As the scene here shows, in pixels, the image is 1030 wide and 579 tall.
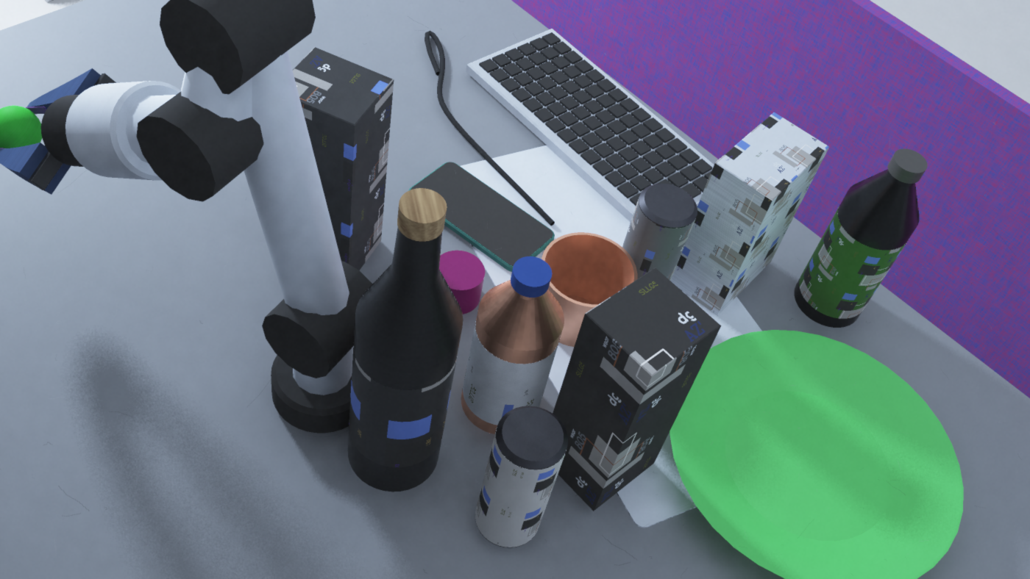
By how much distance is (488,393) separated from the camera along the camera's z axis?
89.0 centimetres

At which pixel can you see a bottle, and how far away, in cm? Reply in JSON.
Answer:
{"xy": [512, 345], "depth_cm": 83.5}

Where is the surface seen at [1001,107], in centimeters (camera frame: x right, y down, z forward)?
(52.9, -19.8, 117.6)

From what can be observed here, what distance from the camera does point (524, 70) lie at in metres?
1.219

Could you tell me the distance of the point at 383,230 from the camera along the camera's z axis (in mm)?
1060

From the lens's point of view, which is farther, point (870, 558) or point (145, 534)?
point (870, 558)

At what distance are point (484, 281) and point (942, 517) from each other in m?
0.458

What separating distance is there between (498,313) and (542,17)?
3.040 ft

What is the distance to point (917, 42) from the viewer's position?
121.3cm

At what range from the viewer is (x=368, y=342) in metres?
0.744

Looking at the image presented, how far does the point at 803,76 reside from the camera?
1.348 meters

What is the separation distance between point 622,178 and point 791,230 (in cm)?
18.8

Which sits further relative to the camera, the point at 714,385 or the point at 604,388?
the point at 714,385

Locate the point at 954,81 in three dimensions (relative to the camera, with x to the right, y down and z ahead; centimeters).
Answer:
(48.8, -23.1, 120.2)

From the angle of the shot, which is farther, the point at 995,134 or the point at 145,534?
the point at 995,134

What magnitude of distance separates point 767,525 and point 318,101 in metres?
0.509

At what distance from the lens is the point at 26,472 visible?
2.778 feet

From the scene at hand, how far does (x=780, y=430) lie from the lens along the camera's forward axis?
0.972 meters
